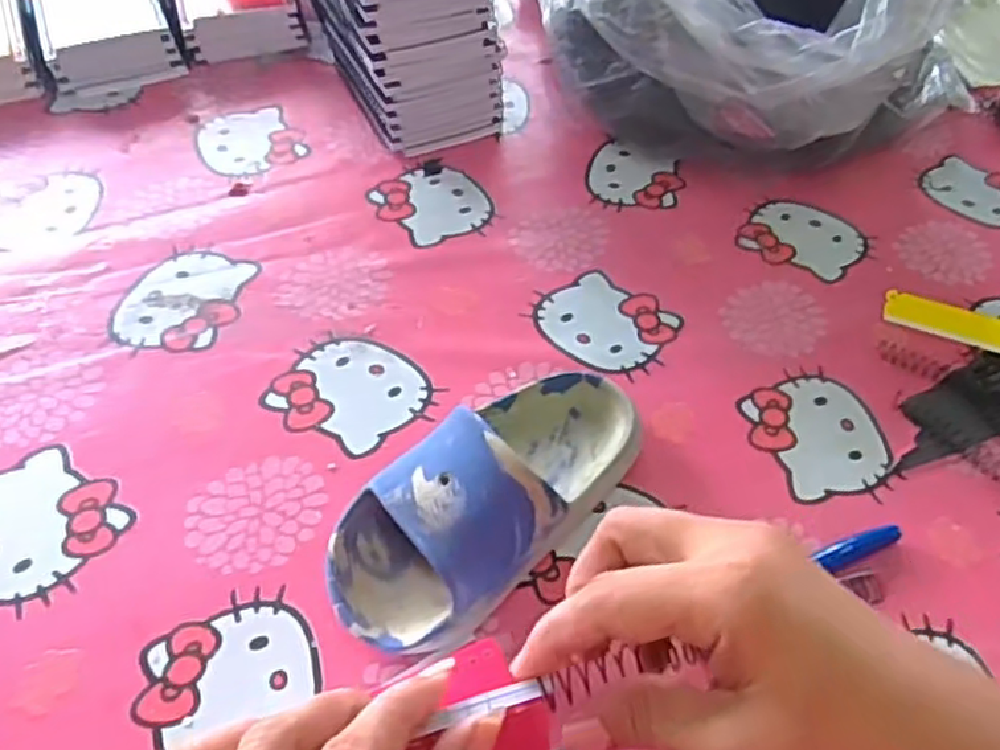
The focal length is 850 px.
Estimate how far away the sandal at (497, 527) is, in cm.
41.6
